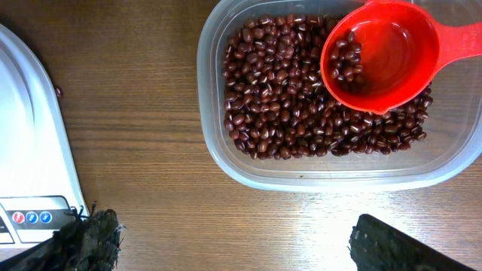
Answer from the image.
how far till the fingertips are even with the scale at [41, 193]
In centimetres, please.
10.7 cm
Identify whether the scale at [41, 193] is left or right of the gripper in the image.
left
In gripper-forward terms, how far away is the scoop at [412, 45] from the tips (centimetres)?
7.7 cm
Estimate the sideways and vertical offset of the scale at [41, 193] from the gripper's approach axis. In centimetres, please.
18.2 cm to the left and 6.9 cm down
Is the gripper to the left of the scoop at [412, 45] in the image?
yes
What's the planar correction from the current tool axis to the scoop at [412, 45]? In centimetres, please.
9.9 cm to the right and 6.0 cm up
